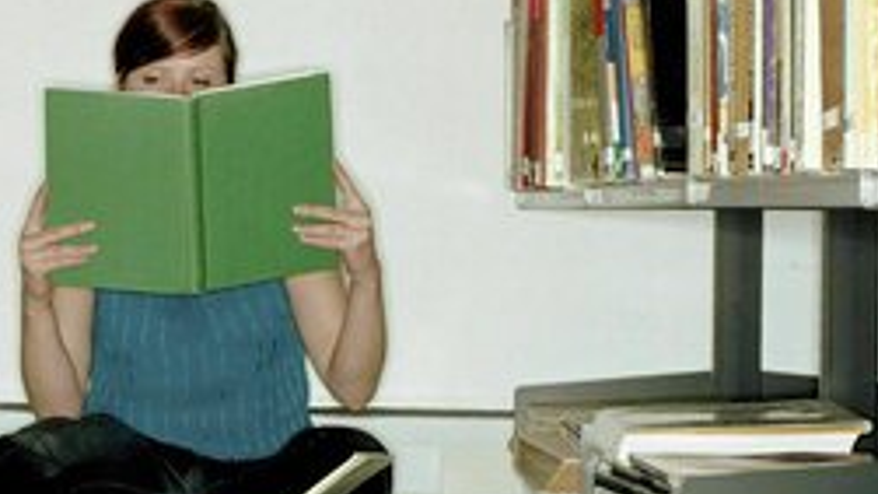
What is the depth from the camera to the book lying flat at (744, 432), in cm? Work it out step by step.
Edges: (580, 437), (872, 424)
Physical size parallel to the image plane ≈ 31.5 cm
Size in pixels = √((872 - 580)² + (437 - 424)²) = 292 px
Focal length ≈ 2480 px
Depth = focal length · physical size / size in pixels = 2480 · 31.5 / 292 = 267.5 cm
